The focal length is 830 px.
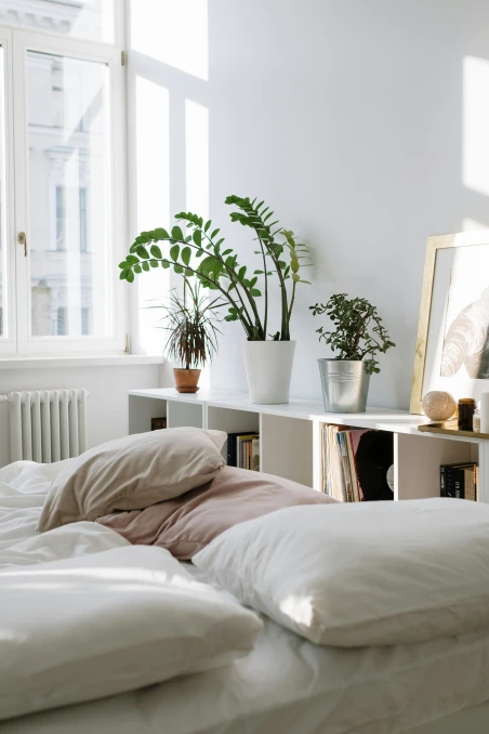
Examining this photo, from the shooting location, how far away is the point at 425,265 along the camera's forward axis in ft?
8.92

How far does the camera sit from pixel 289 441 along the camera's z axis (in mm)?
3019

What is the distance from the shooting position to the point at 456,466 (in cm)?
243

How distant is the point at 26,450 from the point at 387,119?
2.29 meters

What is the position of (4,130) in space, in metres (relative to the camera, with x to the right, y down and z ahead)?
(-1.21, -1.19, 4.17)

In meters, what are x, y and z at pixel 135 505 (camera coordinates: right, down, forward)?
(-0.25, 0.31, 1.88)

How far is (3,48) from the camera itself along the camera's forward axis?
13.7 feet

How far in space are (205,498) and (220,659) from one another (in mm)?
772

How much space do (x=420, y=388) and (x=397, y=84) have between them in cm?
106

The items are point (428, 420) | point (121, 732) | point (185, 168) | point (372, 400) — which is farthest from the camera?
point (185, 168)

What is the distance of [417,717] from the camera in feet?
3.88

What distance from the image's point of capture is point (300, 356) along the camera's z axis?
132 inches

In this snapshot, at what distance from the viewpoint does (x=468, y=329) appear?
2531 mm

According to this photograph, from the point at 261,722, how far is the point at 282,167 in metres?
2.67

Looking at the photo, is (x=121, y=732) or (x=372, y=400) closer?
(x=121, y=732)

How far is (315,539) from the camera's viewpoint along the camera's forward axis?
1298 millimetres

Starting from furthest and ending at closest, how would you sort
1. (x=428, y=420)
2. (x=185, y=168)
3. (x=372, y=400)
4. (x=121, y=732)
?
(x=185, y=168) > (x=372, y=400) > (x=428, y=420) > (x=121, y=732)

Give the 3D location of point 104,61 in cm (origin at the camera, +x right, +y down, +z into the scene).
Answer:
(-76, -166, 447)

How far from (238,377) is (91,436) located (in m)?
0.98

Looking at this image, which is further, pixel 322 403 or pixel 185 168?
pixel 185 168

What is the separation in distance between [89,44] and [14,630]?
4007 mm

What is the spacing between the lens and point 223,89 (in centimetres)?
378

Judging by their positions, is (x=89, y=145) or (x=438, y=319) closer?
(x=438, y=319)
